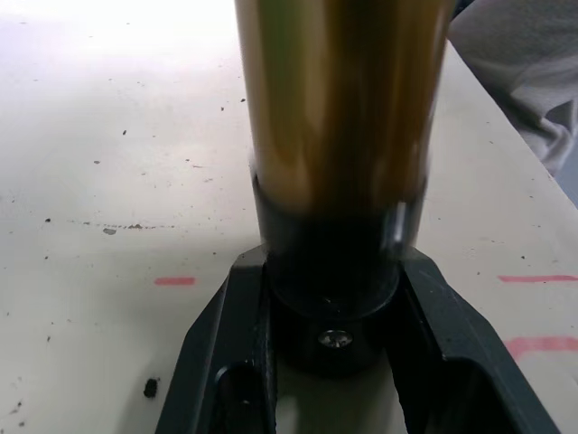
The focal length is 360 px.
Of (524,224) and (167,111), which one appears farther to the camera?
(167,111)

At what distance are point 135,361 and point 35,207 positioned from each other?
7.4 centimetres

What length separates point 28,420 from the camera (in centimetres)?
7.9

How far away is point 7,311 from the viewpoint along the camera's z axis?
98 millimetres

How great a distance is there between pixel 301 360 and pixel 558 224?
0.340 feet

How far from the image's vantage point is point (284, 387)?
3.25 inches

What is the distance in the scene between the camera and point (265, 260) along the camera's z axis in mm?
75

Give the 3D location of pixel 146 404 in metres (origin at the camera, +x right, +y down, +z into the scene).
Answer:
(-0.033, 0.043, 0.081)

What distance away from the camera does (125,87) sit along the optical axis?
18.2 cm

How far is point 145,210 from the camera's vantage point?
123mm

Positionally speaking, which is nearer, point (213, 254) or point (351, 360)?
point (351, 360)

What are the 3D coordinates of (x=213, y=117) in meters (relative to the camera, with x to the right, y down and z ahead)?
(-0.035, -0.046, 0.164)

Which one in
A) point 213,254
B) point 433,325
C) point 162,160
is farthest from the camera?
point 162,160

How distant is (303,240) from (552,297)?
8.2 centimetres

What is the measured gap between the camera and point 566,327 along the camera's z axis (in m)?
0.094

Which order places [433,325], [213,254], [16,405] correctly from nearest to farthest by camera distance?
[433,325]
[16,405]
[213,254]

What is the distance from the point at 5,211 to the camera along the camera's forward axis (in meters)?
0.124

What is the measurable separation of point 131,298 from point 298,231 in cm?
6.0

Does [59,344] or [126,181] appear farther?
[126,181]

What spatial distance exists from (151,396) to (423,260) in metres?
0.069

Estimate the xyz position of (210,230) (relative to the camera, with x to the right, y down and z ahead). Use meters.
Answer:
(-0.026, 0.005, 0.118)

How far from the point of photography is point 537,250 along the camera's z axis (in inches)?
4.43
